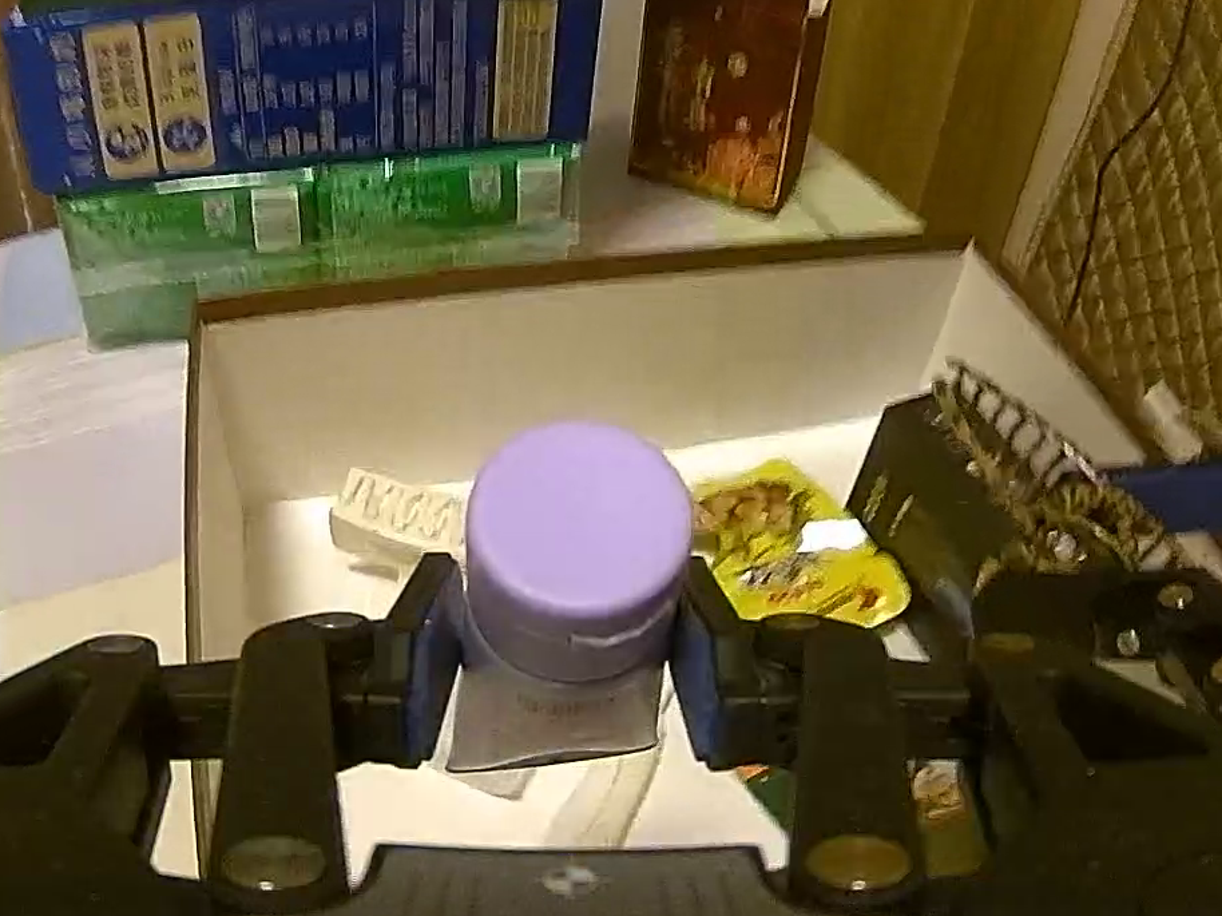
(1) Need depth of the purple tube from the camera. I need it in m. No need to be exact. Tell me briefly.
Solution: The purple tube is at a depth of 0.12 m.
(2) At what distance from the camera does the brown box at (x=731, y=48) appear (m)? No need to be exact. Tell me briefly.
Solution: The brown box at (x=731, y=48) is at a depth of 0.57 m.
